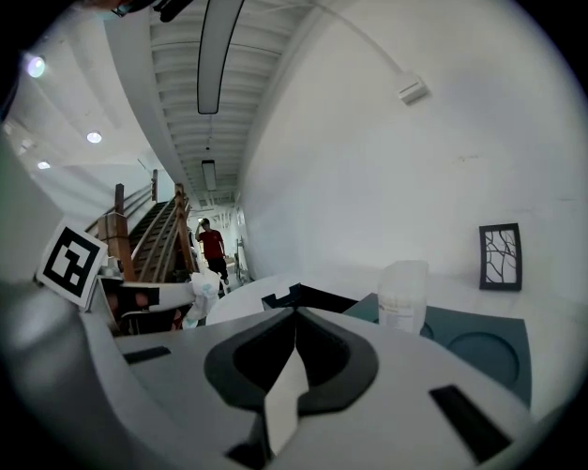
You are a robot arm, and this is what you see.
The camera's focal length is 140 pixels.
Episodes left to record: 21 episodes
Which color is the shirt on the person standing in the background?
red

How much distance separates the camera from point (334, 126)? (in inches) Round it.
22

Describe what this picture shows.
A wide-angle view from a gripper over a white table, with a pale translucent container and a dark tray near a white wall, and a person in a red shirt near a wooden staircase in the background.

I want to know how far the spot at (311, 296) is from the camera. (in inches) Round it.
15

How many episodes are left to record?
21 episodes

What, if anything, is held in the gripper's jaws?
nothing clearly visible

